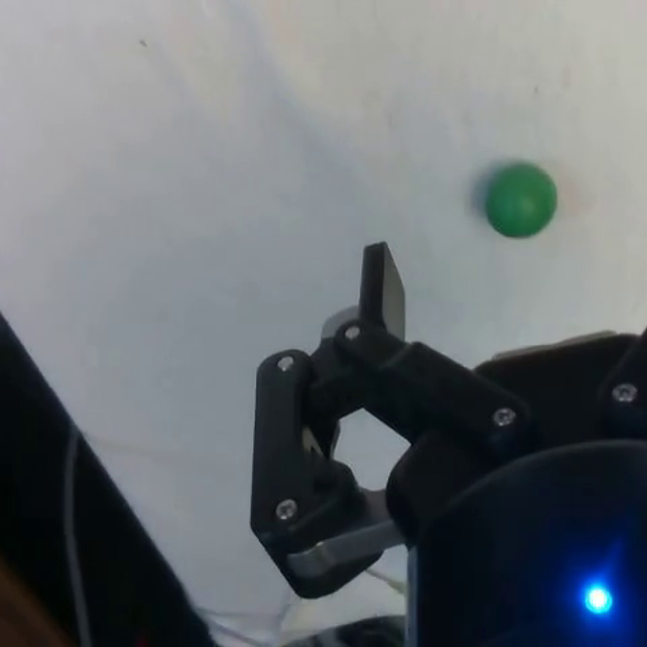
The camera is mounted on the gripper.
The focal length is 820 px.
Question: Width across the green ball, please. Reply in plain English.
Answer: My estimate is 0.039 metres.

